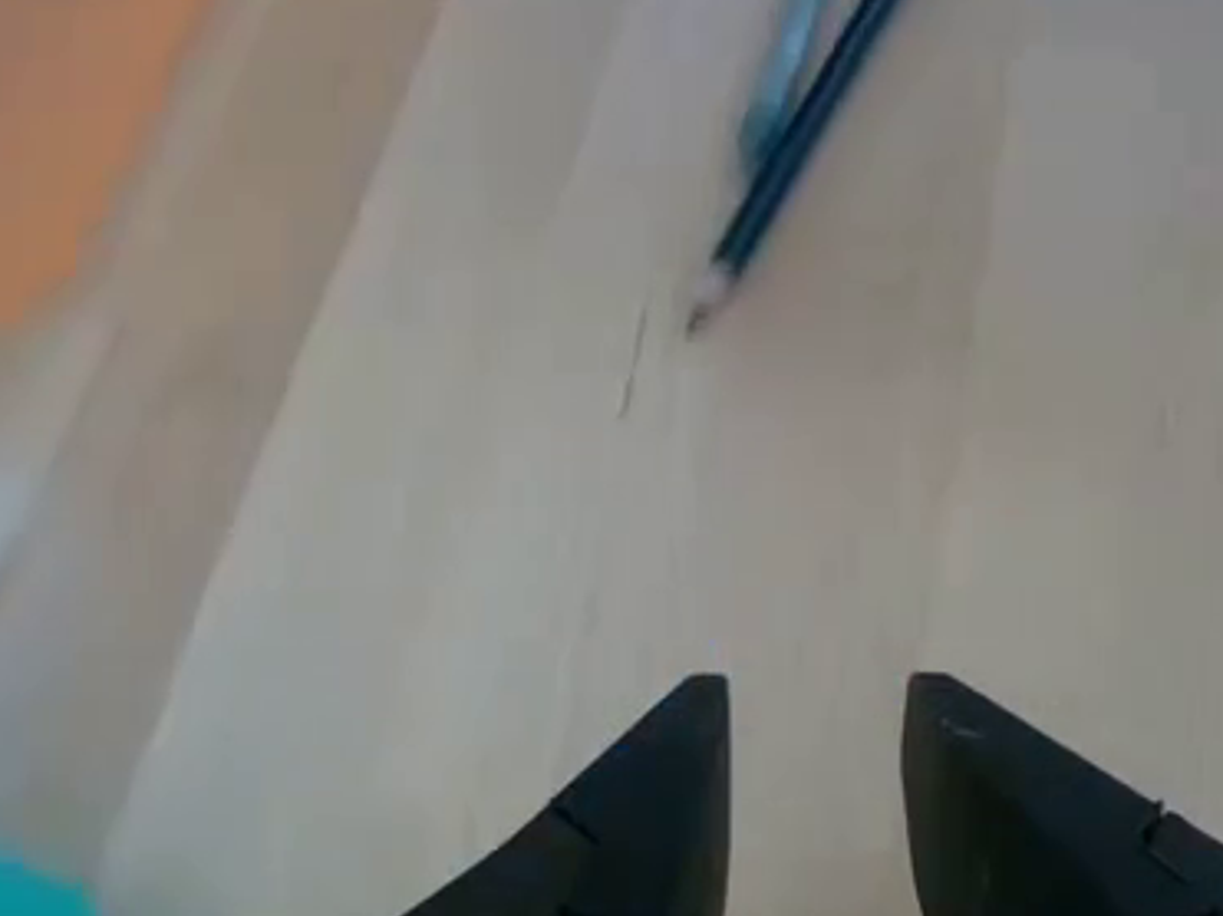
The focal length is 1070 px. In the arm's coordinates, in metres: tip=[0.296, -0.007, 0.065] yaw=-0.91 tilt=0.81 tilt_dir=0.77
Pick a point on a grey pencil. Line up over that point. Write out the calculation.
Grey pencil: pixel (802, 126)
Spot straight below the gripper: (831, 870)
Error right in the picture ≈ 0.000 m
Error up in the picture ≈ 0.155 m
Picture right, in the arm's axes = (cos(yaw), sin(yaw)) = (cos(-0.91), sin(-0.91)) = (0.614, -0.790)
Picture up, in the arm's axes = (-sin(yaw), cos(yaw)) = (0.790, 0.614)
Move = error right × picture right + error up × picture up = 0.000 × (0.614, -0.790) + 0.155 × (0.790, 0.614) = (0.122, 0.095) m
Target = tip + move = (0.296, -0.007) + (0.122, 0.095) = (0.418, 0.088) m
Length of the move = √(0.122² + 0.095²) = 0.155 m
Lined up before moving (within 0.02 m)? 0.155 ≥ 0.02, so no
